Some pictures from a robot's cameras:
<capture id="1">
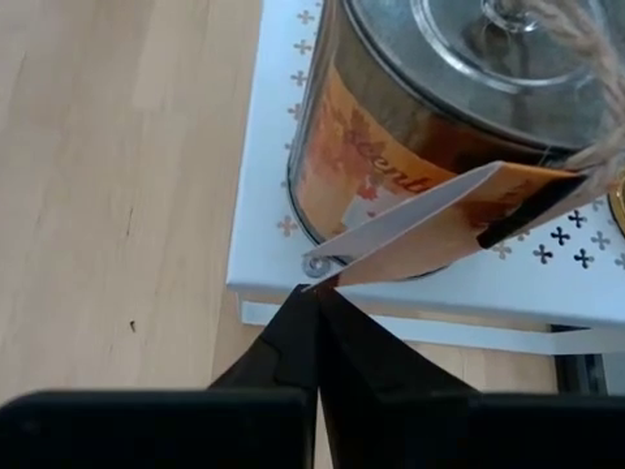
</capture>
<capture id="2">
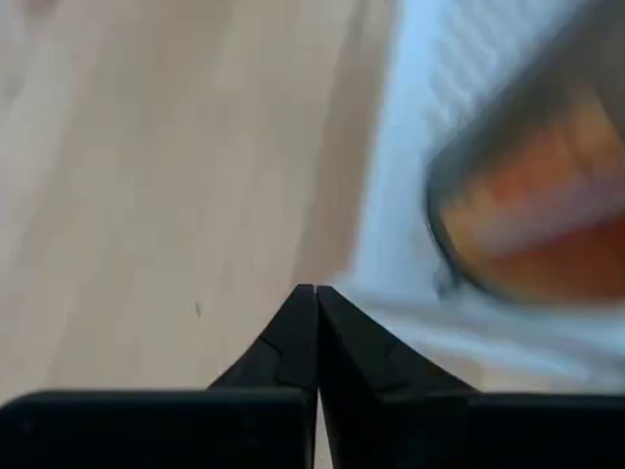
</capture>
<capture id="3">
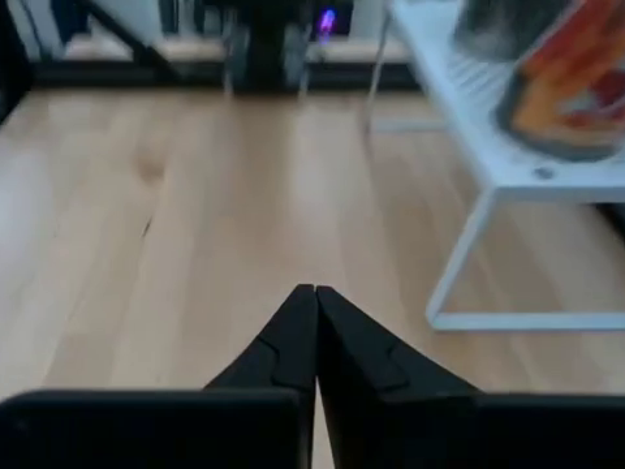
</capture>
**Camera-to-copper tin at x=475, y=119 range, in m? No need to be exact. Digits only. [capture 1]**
0.07

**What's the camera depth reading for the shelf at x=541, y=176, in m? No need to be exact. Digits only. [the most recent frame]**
0.25

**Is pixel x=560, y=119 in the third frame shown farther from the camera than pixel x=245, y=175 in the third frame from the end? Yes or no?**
yes

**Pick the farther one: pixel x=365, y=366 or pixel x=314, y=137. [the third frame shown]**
pixel x=314, y=137

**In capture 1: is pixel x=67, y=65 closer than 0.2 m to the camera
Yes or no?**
no

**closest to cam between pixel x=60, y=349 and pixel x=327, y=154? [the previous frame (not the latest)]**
pixel x=60, y=349

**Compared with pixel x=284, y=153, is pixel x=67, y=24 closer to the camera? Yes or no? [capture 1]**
no

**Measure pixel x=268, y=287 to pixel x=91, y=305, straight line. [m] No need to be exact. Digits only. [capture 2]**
0.12

